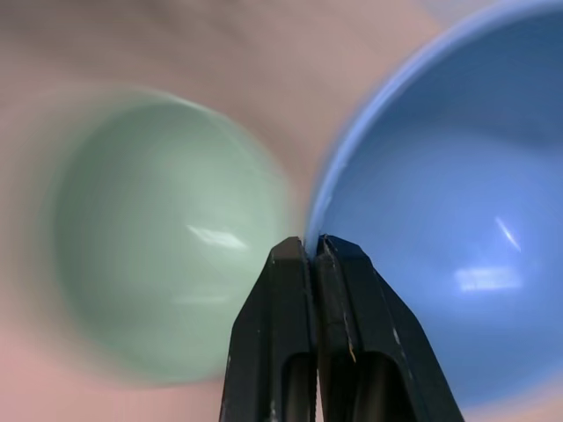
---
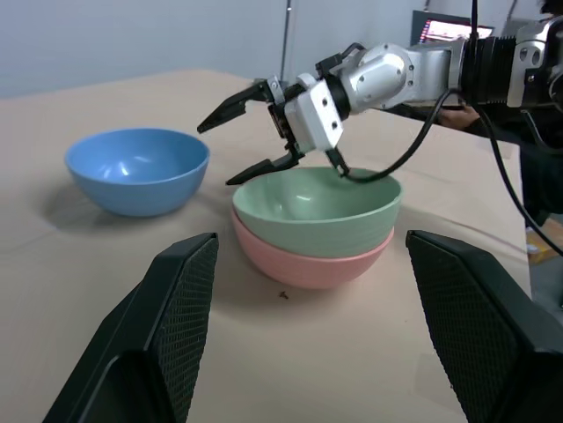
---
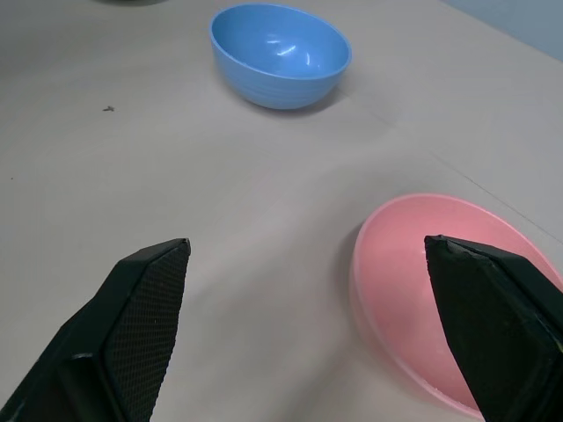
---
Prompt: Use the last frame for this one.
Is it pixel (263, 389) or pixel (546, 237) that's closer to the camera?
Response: pixel (263, 389)

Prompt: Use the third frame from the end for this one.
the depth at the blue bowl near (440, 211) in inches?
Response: 5.1

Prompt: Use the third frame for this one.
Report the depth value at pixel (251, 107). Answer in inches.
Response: 13.6

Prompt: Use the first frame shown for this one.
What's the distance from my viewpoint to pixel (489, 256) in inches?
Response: 5.5

